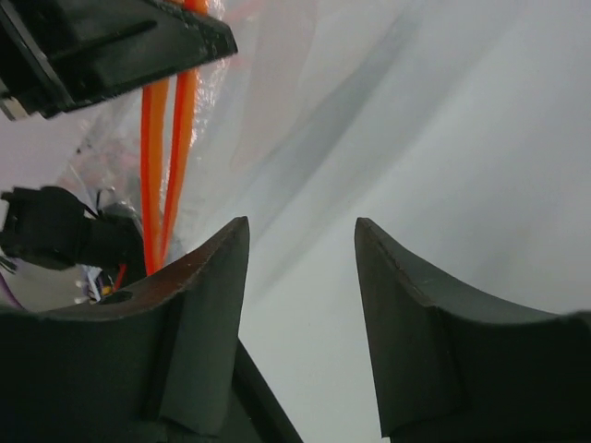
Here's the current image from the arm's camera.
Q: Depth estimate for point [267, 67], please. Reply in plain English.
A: 0.497 meters, roughly.
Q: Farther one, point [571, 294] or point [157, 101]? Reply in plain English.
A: Probably point [571, 294].
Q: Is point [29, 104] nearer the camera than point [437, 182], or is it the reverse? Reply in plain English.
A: Point [29, 104] is the nearer one.
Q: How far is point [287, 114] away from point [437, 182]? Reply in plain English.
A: ~0.217 meters
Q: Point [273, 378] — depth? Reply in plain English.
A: 0.332 meters, roughly.
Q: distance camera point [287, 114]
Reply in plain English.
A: 0.462 meters, roughly.
